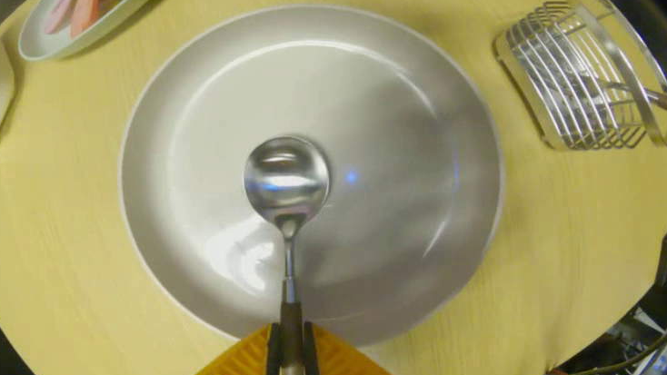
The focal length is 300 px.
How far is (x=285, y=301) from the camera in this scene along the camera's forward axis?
0.132 m

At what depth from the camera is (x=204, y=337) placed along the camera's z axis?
0.164 m

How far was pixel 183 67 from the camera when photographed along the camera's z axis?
14.3 cm

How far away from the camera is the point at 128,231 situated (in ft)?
0.442

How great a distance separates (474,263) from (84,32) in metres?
0.314

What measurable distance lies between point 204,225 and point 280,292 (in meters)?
0.063

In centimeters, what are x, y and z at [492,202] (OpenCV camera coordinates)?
(8.5, 0.7, 14.2)

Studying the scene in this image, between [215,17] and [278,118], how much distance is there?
0.359 feet

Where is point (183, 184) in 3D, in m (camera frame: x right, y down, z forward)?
(-0.087, -0.003, 0.158)

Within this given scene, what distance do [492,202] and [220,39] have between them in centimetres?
18.1

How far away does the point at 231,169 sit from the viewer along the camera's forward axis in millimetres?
160

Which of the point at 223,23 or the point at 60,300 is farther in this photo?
the point at 60,300

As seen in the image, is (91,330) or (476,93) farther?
(91,330)

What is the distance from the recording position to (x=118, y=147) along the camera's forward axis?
165 millimetres

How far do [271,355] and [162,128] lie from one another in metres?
0.150

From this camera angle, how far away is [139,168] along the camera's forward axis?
145 mm

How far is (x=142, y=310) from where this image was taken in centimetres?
16.4

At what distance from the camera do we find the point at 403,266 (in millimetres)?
158

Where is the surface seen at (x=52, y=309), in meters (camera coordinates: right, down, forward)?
(-0.265, 0.128, 0.162)

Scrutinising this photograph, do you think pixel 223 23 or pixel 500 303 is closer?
pixel 223 23

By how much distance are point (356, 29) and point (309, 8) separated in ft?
0.098
